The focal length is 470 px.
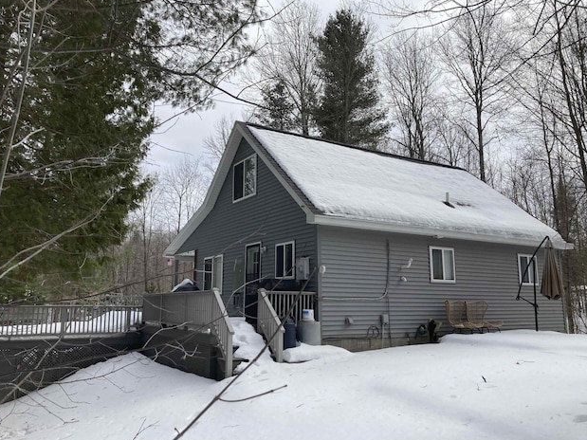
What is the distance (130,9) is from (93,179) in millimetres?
3573

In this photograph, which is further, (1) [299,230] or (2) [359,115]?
(2) [359,115]

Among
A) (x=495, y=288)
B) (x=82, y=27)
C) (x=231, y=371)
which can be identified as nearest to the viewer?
(x=82, y=27)

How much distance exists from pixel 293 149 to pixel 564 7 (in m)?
10.1

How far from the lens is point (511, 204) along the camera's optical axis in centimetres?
1713

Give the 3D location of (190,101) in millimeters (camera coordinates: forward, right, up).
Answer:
(4842, -1066, 1218)

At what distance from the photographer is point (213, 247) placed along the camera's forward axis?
50.4 ft

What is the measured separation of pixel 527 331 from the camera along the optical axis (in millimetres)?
13131

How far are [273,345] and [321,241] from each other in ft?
8.59

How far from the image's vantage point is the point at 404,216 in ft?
38.1

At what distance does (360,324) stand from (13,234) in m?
7.48

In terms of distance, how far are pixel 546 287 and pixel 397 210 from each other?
4.59 meters

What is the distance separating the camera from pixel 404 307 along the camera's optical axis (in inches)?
462

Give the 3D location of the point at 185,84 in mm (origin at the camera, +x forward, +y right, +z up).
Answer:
(4888, -1126, 1407)

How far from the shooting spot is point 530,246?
14279 millimetres

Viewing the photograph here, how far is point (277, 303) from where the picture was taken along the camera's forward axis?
10.3 metres

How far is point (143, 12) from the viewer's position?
4.41m

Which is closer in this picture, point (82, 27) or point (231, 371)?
point (82, 27)

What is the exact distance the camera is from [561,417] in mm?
5386

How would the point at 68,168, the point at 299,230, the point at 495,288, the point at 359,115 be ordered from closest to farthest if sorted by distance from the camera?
the point at 68,168
the point at 299,230
the point at 495,288
the point at 359,115

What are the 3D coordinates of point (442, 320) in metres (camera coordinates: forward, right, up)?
(12.36, 3.90, -2.62)

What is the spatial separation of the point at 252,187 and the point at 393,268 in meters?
4.65
